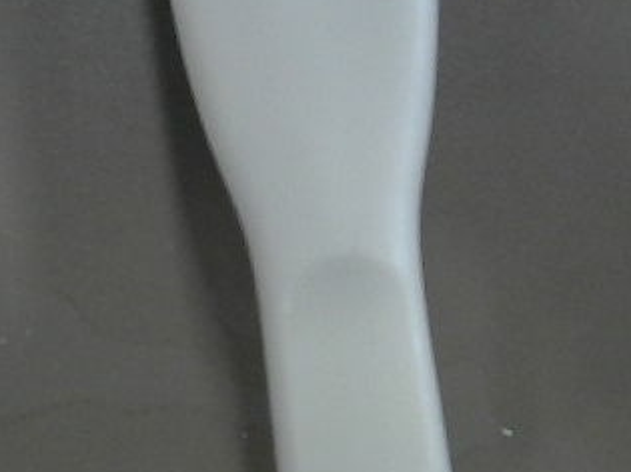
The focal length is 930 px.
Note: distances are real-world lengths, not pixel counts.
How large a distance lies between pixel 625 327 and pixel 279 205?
87mm

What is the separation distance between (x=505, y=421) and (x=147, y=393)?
0.243 ft

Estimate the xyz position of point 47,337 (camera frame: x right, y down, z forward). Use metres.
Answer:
(-0.054, 0.020, 0.183)

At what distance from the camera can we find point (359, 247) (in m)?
0.148

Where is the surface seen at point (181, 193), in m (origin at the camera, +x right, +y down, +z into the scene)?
(-0.027, -0.009, 0.182)

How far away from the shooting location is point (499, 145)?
0.188m

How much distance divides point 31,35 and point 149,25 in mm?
23

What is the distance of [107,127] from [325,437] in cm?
7.5

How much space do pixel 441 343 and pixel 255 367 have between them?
0.038 m

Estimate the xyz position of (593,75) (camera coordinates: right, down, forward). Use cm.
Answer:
(5.5, -3.2, 18.8)

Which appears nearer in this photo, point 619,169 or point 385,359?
point 385,359

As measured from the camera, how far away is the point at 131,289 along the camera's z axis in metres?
0.184

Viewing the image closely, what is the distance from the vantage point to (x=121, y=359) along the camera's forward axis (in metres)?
0.185

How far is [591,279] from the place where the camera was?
0.193 metres

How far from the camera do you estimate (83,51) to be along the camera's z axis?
0.177 metres

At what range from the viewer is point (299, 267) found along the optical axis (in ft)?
0.486

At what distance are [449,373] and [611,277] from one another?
0.126ft

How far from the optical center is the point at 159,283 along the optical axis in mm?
184

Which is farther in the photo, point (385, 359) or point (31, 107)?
point (31, 107)

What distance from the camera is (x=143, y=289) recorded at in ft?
0.603

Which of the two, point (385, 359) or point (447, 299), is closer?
point (385, 359)
